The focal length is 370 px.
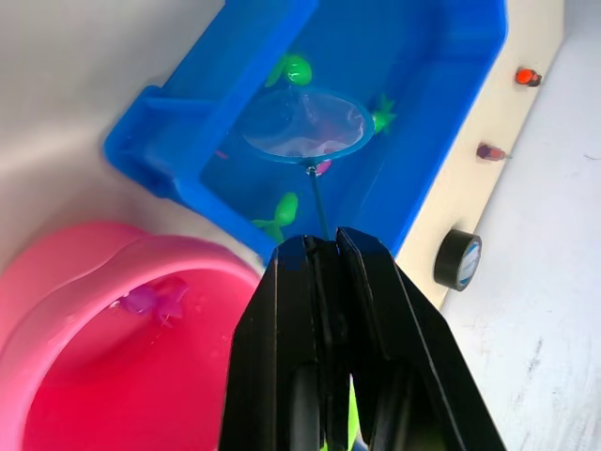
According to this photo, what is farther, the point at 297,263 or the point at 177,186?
the point at 177,186

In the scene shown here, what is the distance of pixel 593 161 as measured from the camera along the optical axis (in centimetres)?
59.9

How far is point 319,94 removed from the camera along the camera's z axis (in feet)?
0.68

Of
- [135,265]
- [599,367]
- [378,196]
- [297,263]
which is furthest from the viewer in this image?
[599,367]

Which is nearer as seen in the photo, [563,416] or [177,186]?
[177,186]

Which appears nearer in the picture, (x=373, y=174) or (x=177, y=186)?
(x=177, y=186)

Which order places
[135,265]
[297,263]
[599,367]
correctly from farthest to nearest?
[599,367]
[135,265]
[297,263]

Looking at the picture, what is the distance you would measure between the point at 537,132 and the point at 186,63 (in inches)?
27.13

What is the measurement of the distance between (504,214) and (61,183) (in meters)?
0.67

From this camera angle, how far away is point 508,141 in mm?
640

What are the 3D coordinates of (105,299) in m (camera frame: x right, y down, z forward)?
(-0.057, 0.022, 0.106)

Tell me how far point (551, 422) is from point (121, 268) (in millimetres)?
646

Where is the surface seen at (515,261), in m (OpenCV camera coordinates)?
(0.361, 0.066, 0.613)

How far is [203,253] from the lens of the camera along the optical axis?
134mm

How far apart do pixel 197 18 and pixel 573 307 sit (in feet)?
2.09

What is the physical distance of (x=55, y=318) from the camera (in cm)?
10.1

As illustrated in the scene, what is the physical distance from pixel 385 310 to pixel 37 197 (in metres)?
0.17

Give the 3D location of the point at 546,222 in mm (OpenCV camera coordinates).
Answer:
(412, -1, 609)

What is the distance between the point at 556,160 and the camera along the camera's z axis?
24.84 inches

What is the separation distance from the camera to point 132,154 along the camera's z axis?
0.17m

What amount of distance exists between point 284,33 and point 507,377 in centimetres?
62.6

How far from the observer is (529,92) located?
644 mm

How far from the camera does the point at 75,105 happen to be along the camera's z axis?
0.16 meters
